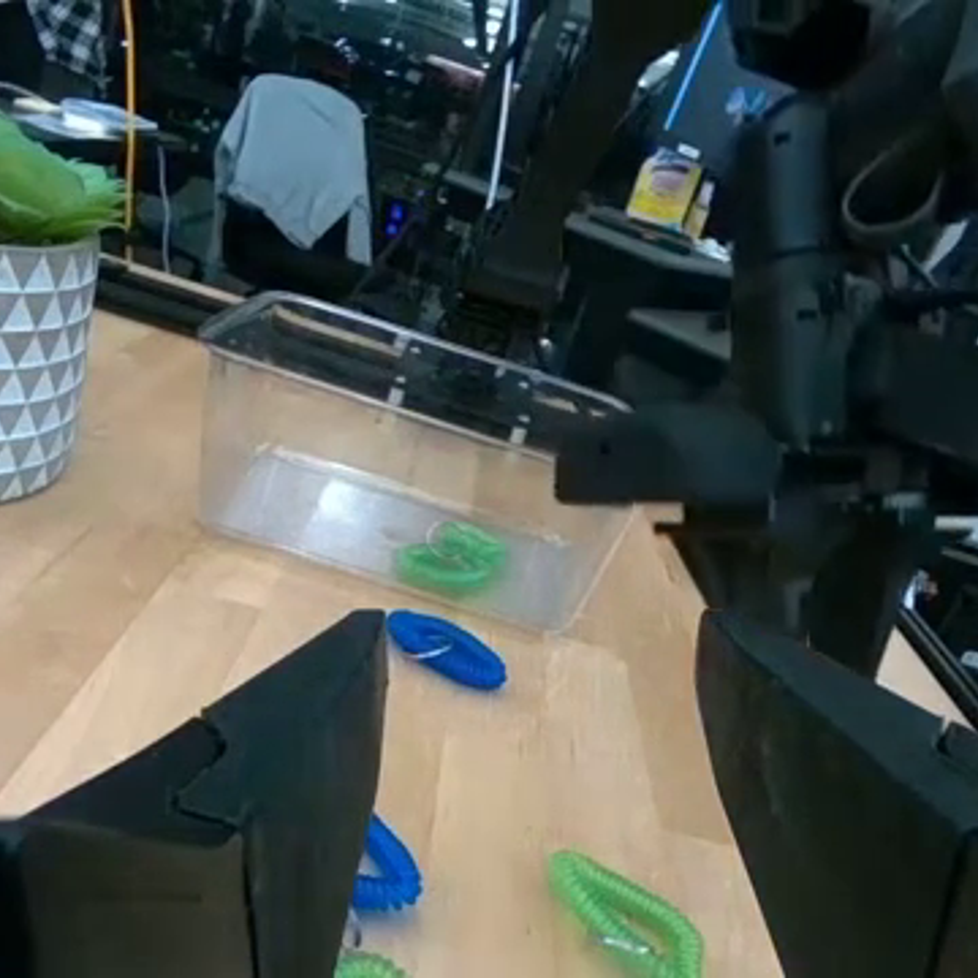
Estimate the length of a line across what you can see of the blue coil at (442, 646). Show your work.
Actual size ≈ 6.4 cm
Opposite edges: (388, 617), (505, 680)
Size in the image = √((505 - 388)² + (680 - 617)²) = 133 px
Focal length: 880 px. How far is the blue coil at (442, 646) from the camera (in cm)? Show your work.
Distance from the camera = focal length × actual size / size in the image = 880 × 6.4 / 133 = 42.3 cm
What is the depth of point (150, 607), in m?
0.385
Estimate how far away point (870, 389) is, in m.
0.272
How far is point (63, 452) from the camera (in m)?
0.453
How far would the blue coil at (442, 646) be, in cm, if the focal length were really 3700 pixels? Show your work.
Distance from the camera = focal length × actual size / size in the image = 3700 × 6.4 / 133 = 178.0 cm
